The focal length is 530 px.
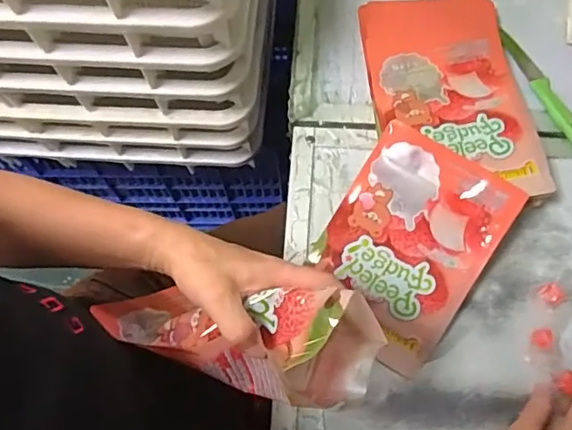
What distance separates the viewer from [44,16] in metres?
0.534

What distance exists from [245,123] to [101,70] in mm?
194

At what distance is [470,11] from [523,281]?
1.106 feet

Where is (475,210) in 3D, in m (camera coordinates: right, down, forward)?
(0.192, -0.004, 0.530)

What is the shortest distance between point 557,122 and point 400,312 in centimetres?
29.9

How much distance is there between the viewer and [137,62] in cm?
58.9

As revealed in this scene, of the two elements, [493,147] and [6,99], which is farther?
[6,99]

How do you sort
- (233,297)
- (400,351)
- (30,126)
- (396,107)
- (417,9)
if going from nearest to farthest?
1. (233,297)
2. (400,351)
3. (396,107)
4. (417,9)
5. (30,126)

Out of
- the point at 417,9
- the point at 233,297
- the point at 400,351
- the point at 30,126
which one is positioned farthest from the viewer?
the point at 30,126

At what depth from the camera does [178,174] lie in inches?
41.45

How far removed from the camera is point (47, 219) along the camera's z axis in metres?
0.416

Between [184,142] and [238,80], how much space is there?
0.154 m

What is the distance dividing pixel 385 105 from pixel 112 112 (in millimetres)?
355

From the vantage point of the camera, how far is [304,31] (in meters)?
0.675

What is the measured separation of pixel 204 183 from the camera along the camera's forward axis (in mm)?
1050

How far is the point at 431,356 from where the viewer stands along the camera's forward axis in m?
0.528

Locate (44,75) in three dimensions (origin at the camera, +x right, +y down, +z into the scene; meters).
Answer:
(-0.292, -0.169, 0.656)

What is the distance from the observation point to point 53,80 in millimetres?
655

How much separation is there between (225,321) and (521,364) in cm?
32.0

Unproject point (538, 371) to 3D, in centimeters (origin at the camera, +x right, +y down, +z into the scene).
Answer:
(24.8, 15.3, 51.0)

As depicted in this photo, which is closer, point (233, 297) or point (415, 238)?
point (233, 297)

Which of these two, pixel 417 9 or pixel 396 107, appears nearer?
pixel 396 107

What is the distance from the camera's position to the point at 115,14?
0.529m
